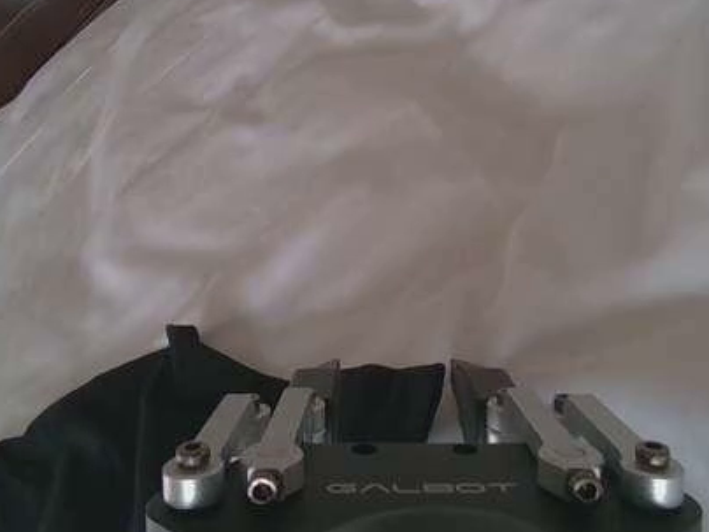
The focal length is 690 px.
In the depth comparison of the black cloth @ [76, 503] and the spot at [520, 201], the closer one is the spot at [520, 201].
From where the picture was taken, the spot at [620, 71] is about twenty-five centimetres away.
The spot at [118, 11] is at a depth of one hundred seventeen centimetres.
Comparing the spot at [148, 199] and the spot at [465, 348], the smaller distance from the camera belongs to the spot at [465, 348].
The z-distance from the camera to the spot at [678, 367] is eighteen centimetres.
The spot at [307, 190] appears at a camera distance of thirty-six centimetres.
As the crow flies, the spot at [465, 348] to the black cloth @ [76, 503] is twenty-one centimetres.
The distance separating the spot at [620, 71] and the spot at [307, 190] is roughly seventeen centimetres.
